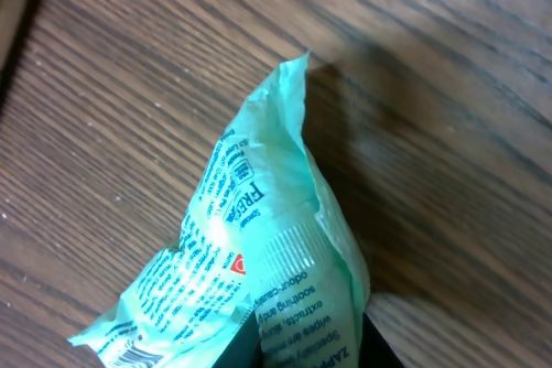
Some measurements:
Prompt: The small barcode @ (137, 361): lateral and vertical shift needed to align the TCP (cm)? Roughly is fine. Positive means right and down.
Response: -6, +2

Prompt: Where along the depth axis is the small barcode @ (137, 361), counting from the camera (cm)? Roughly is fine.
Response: 11

